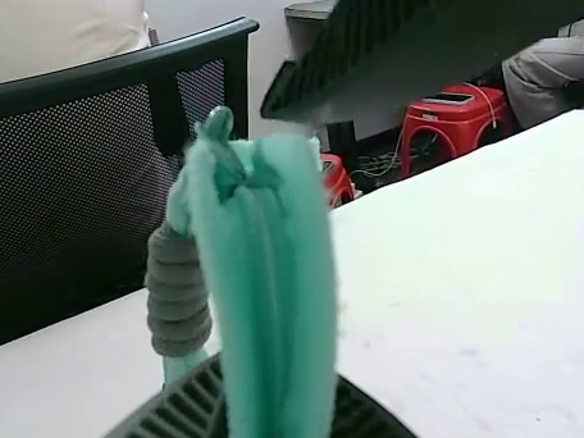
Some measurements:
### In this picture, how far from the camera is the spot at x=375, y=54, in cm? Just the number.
9.9

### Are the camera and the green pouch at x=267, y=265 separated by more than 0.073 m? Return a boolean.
True

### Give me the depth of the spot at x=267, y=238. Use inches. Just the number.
3.8

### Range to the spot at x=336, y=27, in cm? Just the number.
11.4

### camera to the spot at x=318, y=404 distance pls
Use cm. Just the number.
9.5

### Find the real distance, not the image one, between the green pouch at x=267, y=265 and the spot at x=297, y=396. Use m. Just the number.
0.022

